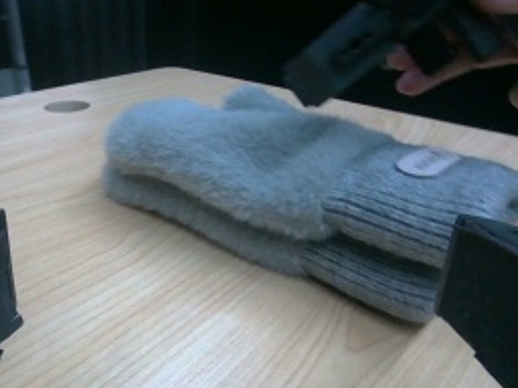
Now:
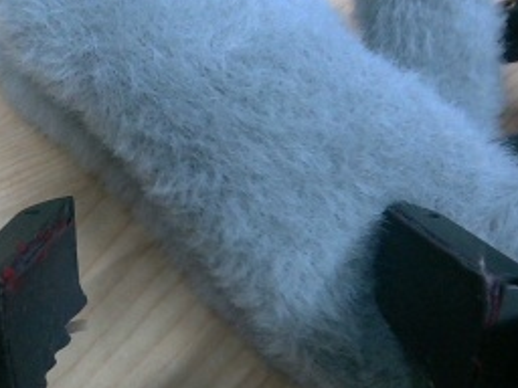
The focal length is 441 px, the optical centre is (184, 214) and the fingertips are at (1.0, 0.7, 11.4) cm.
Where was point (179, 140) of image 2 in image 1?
[199, 164]
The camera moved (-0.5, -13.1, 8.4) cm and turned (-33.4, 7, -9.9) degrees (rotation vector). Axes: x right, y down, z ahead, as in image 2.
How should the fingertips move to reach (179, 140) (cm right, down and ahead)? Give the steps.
Match in image 1: (199, 164)
Lens distortion: small
With the camera's turn undone = (199, 164) rotated by (33.4, -7, 9.9) degrees = (178, -154)
Parallax in y = -154 − 140 = -294 px
Pixels from centre = -154 − 214 = -368 px
Depth = (focal length × move down − pixels from centre × move ahead) ÷ parallax = (441 × (-13.1) − (-368) × 8.4) ÷ (-294) = (-5777.1 − (-3091.2)) ÷ (-294) = -2685.9 ÷ (-294) = 9.1 cm
Right of the camera = (x − centre x) × depth ÷ focal length = (179 − 184) × 9.1 ÷ 441 = -0.1 cm
Down from the camera = (y − centre y) × depth ÷ focal length = (140 − 214) × 9.1 ÷ 441 = -1.5 cm
Offset = (right, down, depth) − fingertips = (-0.1, -1.5, 9.1) − (1.0, 0.7, 11.4) = (-1.1, -2.2, -2.3) cm
Between the fingers? no
